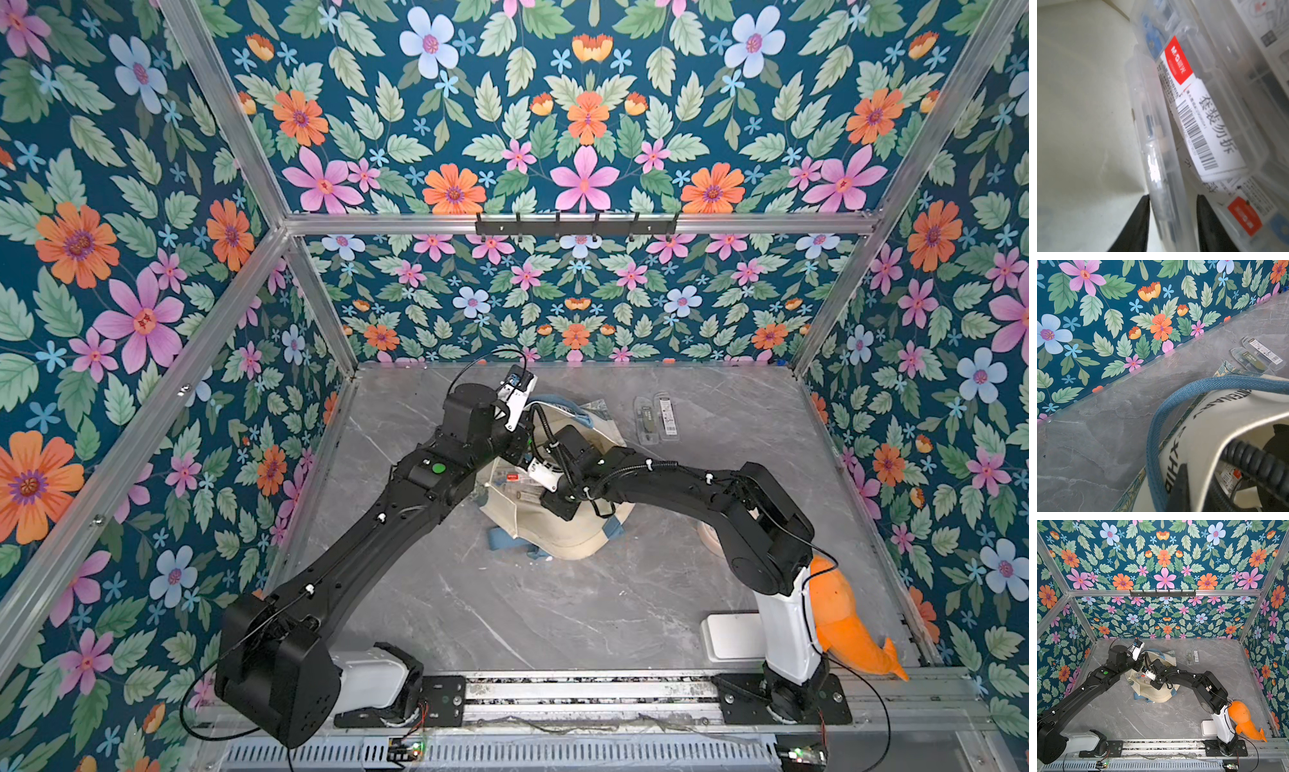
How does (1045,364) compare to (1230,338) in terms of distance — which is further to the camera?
(1230,338)

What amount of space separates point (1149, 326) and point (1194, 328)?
0.521 feet

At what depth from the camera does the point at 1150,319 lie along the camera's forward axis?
1.514 ft

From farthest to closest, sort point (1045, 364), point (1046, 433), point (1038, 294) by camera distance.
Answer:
1. point (1046, 433)
2. point (1045, 364)
3. point (1038, 294)

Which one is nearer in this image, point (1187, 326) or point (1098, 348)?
point (1098, 348)

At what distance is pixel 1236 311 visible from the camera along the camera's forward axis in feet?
1.799

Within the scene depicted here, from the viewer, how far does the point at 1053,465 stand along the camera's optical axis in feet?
1.418

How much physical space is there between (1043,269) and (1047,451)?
37.7 centimetres

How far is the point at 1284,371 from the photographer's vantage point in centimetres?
37.8

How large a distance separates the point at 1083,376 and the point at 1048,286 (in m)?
0.212

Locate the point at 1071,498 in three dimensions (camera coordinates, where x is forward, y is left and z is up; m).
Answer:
(0.376, 0.180, -0.215)

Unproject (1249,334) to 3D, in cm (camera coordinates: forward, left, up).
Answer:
(48.6, -28.9, 16.2)

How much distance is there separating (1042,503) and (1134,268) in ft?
1.671

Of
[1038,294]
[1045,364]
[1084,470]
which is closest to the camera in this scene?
[1038,294]

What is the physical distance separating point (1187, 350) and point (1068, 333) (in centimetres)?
31.3

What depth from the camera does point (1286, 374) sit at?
37.2cm

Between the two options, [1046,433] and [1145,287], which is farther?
[1046,433]

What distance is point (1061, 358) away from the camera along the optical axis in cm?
44.8

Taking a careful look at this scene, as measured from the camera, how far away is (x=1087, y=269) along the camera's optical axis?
35.2 cm

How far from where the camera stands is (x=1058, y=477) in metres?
0.411

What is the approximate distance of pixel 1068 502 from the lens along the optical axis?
373 mm

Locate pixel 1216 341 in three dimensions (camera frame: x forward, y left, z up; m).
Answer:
(0.511, -0.181, 0.142)

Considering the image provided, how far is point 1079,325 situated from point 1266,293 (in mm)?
641
